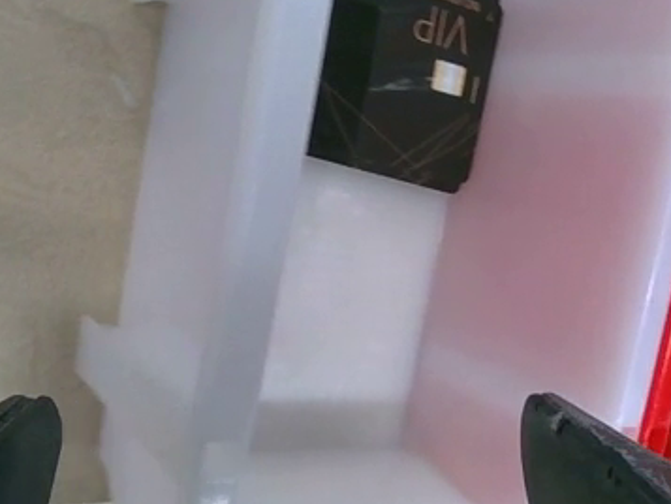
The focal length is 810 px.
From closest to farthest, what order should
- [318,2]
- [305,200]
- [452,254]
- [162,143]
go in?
[318,2] → [162,143] → [305,200] → [452,254]

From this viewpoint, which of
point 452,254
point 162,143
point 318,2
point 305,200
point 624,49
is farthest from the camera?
point 452,254

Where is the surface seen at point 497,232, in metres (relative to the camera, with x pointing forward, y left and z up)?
(0.238, -0.047, 0.006)

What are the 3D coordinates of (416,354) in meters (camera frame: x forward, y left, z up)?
(0.258, -0.026, -0.033)

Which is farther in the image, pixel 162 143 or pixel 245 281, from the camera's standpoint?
pixel 162 143

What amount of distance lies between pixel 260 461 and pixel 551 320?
0.296 ft

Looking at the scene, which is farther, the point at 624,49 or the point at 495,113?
the point at 495,113

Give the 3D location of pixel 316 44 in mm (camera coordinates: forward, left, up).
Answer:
(135, 3, 34)

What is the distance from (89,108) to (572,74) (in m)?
0.127

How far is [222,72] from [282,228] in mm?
35

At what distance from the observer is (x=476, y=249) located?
0.800ft

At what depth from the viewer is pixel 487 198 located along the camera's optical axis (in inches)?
9.56

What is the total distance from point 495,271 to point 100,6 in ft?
0.420

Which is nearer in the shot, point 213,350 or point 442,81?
point 213,350

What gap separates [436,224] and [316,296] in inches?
1.85

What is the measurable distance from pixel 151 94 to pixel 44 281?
52 millimetres

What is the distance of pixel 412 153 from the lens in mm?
234

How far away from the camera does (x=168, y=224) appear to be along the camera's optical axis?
0.576 ft

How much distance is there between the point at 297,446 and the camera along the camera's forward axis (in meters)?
0.241

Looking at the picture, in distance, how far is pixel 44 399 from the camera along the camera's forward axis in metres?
0.142

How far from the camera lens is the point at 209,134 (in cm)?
15.4

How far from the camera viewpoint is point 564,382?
209mm

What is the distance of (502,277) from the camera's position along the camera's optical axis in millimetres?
234
